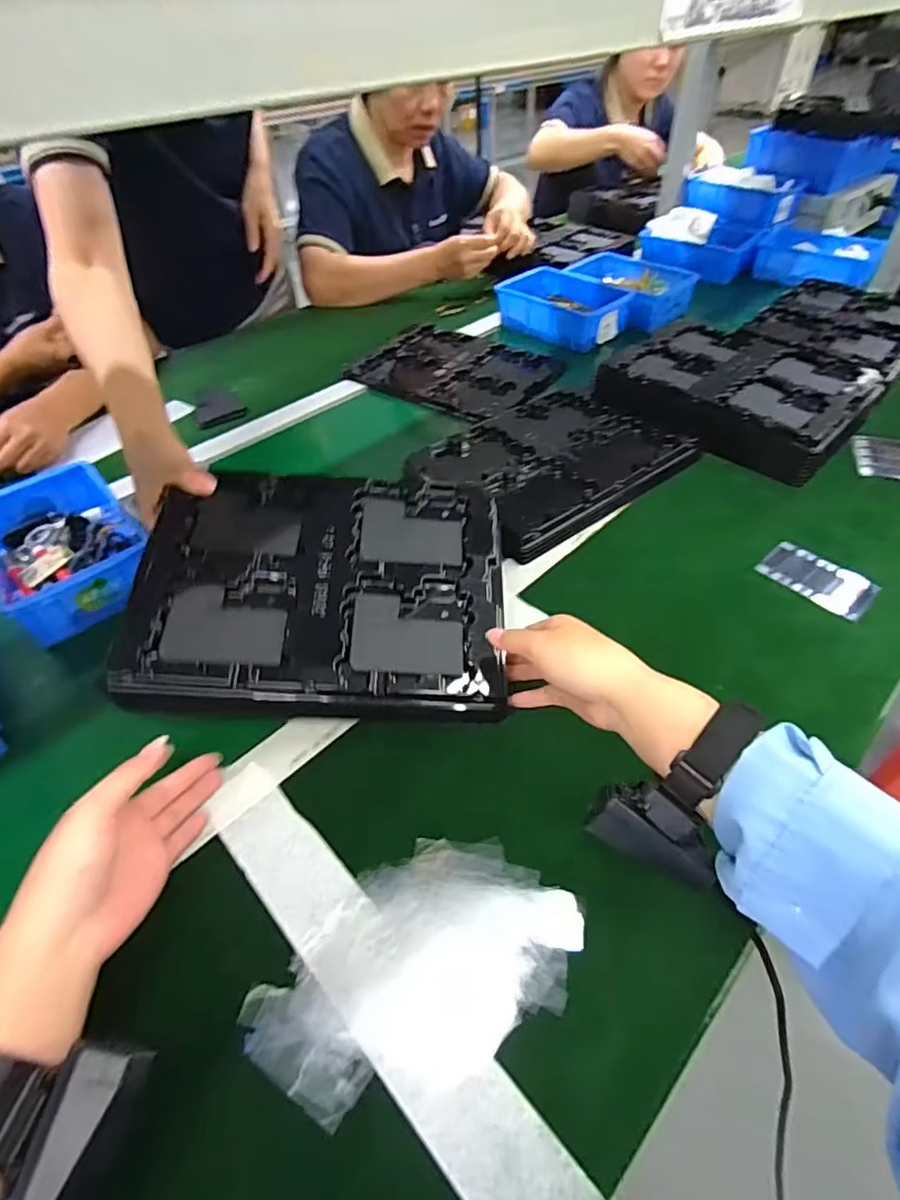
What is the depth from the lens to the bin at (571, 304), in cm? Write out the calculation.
Edges: (494, 287), (626, 328)
True size parallel to the image plane ≈ 23.2 cm
Apparent size = √((626 − 494)² + (328 − 287)²) = 138 px
Focal length ≈ 580 px
Distance from the camera = focal length × true size / apparent size = 580 × 23.2 / 138 = 97.5 cm
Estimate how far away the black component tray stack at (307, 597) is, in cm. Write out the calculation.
Edges: (130, 592), (504, 607)
True size parallel to the image plane ≈ 31.5 cm
Apparent size = √((504 − 130)² + (607 − 592)²) = 374 px
Distance from the camera = focal length × true size / apparent size = 580 × 31.5 / 374 = 48.9 cm
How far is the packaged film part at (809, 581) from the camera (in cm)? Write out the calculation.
Edges: (765, 555), (870, 607)
True size parallel to the image plane ≈ 11.5 cm
Apparent size = √((870 − 765)² + (607 − 555)²) = 117 px
Distance from the camera = focal length × true size / apparent size = 580 × 11.5 / 117 = 57.0 cm
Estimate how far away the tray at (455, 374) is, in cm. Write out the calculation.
Edges: (346, 377), (563, 368)
True size parallel to the image plane ≈ 33.6 cm
Apparent size = √((563 − 346)² + (377 − 368)²) = 217 px
Distance from the camera = focal length × true size / apparent size = 580 × 33.6 / 217 = 89.8 cm
